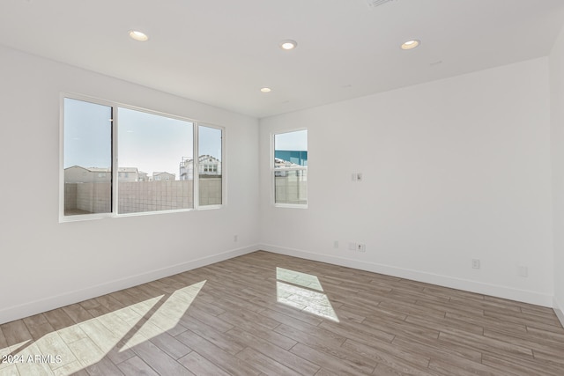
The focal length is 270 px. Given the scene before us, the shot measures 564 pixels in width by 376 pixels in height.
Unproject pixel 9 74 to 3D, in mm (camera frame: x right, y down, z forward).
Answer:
(-2727, -1137, 2682)

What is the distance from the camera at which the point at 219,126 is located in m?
4.90

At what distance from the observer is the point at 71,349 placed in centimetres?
220

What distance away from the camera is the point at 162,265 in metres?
3.96

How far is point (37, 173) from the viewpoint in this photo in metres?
2.85

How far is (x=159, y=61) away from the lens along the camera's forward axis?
2.96 m

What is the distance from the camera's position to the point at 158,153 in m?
4.07

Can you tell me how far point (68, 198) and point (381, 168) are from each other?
13.5 feet

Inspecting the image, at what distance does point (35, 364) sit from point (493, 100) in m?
5.12

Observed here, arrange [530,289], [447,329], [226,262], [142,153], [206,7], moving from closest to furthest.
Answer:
[206,7], [447,329], [530,289], [142,153], [226,262]

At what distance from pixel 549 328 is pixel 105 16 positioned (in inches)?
188

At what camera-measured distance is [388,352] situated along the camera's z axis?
2.13 metres

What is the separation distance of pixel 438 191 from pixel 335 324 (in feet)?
7.45

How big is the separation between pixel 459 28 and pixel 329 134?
2416 mm

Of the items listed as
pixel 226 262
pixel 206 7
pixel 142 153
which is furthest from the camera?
pixel 226 262

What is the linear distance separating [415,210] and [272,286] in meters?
2.24

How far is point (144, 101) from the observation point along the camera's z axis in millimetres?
3785

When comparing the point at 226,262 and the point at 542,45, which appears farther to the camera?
the point at 226,262

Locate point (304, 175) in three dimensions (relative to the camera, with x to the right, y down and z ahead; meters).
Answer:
(0.42, -0.23, 5.02)

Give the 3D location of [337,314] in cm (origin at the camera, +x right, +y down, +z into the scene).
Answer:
(58, 131, 277)

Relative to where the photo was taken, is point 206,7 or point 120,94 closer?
point 206,7

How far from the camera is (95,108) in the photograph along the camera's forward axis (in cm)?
335

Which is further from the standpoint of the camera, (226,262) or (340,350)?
(226,262)
